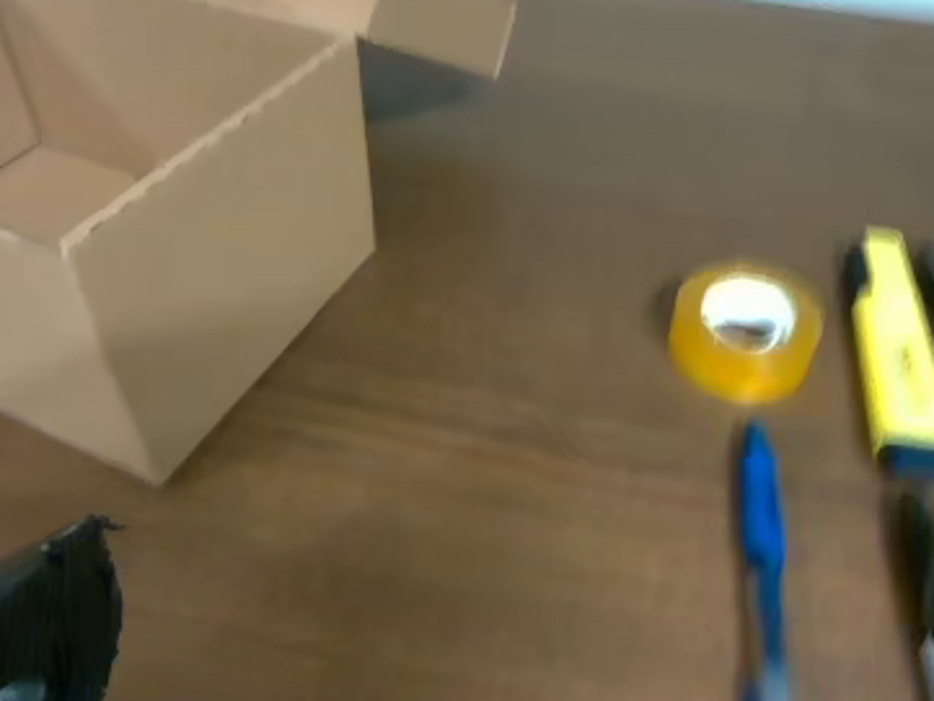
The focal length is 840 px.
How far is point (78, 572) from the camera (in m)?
0.09
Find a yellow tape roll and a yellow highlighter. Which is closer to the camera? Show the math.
Yellow tape roll: pixel (749, 311), depth: about 33.1 cm
Yellow highlighter: pixel (914, 438), depth: about 28.2 cm
Depths: 28.2 < 33.1
Answer: yellow highlighter
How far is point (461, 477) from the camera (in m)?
0.28
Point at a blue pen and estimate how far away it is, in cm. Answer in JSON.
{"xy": [759, 485], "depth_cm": 27.1}
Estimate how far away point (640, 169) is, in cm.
42.0
